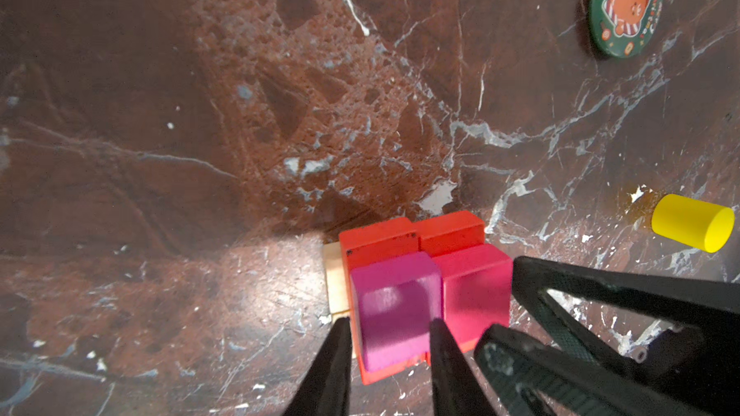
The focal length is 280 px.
1. Printing this photo line by line beginning at the top, would the magenta cubes at pixel <399, 308> start printing earlier than the red rectangles at pixel <450, 230>?
no
2. Would a line sliding down from the top of the photo reach the red rectangles at pixel <450, 230> before the magenta cubes at pixel <399, 308>?
yes
3. If I put my fingers on the right side of the red rectangles at pixel <450, 230>, from the camera's view, are they between the red rectangles at pixel <450, 230> and the tan bars at pixel <335, 274>?
no
4. Trading the positions of the red rectangles at pixel <450, 230> and the tan bars at pixel <335, 274>, which of them, the tan bars at pixel <335, 274> or the red rectangles at pixel <450, 230>, moves to the left?
the red rectangles
